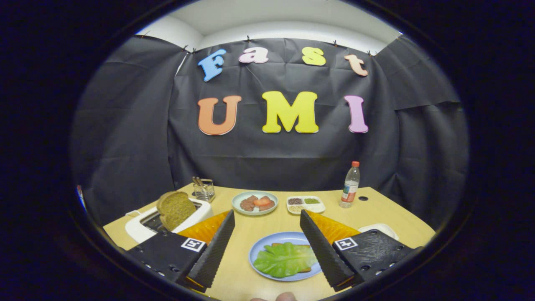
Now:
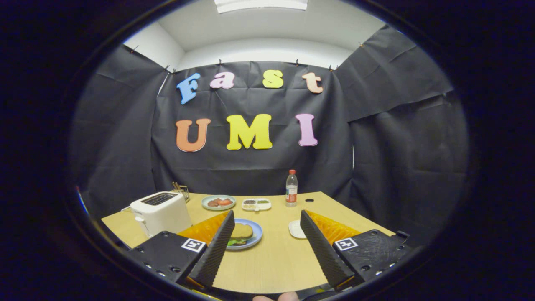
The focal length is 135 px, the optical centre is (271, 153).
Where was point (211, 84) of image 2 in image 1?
[240, 59]
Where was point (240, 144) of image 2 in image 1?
[279, 125]
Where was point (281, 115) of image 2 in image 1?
[327, 95]
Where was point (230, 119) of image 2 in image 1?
[267, 96]
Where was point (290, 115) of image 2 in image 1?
[337, 96]
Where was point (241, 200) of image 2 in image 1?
[284, 198]
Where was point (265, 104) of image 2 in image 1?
[307, 81]
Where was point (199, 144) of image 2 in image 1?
[227, 126]
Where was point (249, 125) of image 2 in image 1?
[290, 104]
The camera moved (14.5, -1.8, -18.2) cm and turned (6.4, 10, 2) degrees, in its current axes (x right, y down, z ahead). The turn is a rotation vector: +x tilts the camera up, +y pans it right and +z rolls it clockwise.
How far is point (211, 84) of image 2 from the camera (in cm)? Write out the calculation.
Match in image 1: (240, 59)
Lens distortion: too large to triangulate
Estimated depth ≈ 98.3 cm
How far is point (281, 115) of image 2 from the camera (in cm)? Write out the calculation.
Match in image 1: (327, 95)
Lens distortion: too large to triangulate
Estimated depth ≈ 105.6 cm
